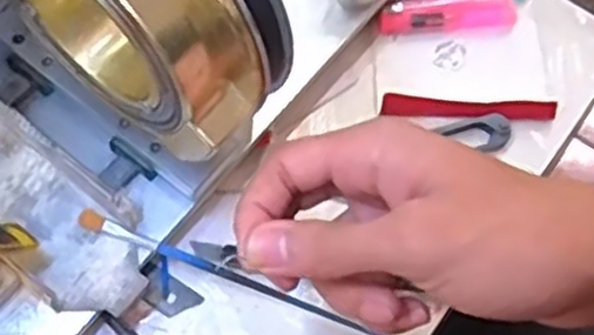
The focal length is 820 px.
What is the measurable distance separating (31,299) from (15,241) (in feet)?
0.151

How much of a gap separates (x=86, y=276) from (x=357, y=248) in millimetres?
157

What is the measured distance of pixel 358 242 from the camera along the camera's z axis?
10.57 inches

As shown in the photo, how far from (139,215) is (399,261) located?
0.557 feet

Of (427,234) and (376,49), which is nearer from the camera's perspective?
(427,234)

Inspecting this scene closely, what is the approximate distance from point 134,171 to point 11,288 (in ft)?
0.262

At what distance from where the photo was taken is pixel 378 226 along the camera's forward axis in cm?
26.6

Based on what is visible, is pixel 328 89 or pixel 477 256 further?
pixel 328 89

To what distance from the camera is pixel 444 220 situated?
0.845ft

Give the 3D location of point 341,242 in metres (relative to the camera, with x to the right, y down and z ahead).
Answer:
(0.015, 0.025, 0.274)

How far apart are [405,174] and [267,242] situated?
0.178 feet

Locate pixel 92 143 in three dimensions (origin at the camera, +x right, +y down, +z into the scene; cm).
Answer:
(-10.3, -1.2, 40.7)

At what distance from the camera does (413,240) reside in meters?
0.256

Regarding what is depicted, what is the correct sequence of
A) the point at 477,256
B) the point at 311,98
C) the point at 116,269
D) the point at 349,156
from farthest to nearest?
the point at 311,98, the point at 116,269, the point at 349,156, the point at 477,256

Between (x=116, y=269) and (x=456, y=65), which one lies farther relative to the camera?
(x=456, y=65)

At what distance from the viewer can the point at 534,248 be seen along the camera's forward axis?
10.02 inches

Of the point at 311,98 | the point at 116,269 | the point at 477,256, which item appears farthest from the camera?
the point at 311,98

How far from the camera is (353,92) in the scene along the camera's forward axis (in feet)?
1.479

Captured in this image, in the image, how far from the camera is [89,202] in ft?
1.287

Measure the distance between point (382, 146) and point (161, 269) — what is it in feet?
0.553

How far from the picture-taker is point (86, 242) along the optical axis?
1.247 ft

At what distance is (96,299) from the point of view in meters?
0.368

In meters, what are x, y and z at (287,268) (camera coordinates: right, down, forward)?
(-0.004, 0.035, 0.285)
